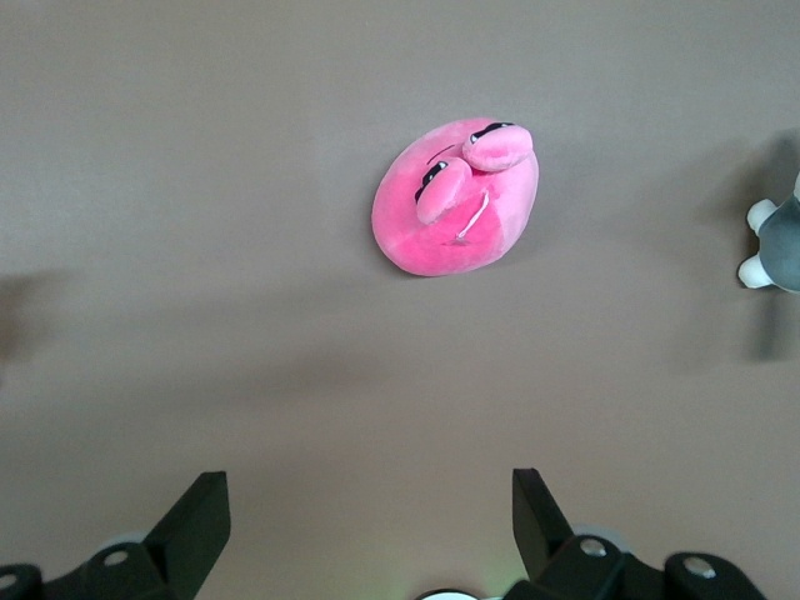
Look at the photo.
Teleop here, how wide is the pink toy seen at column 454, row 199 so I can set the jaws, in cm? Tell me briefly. The width of the pink toy seen at column 454, row 199 is 16.7 centimeters.
